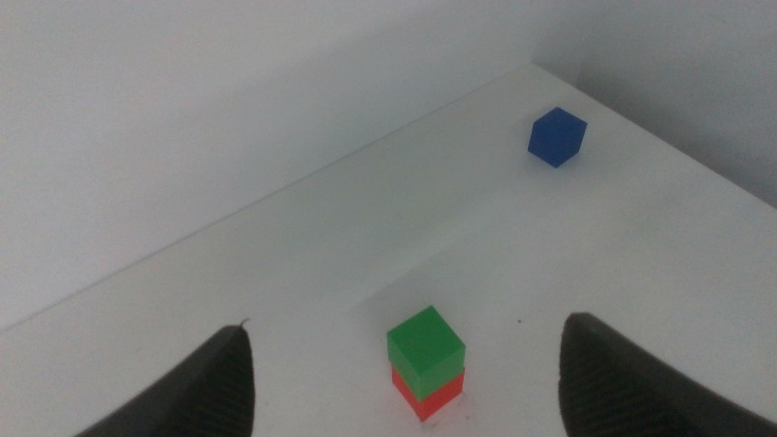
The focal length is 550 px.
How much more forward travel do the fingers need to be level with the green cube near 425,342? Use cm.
30.6

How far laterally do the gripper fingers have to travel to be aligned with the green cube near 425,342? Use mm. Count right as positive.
29

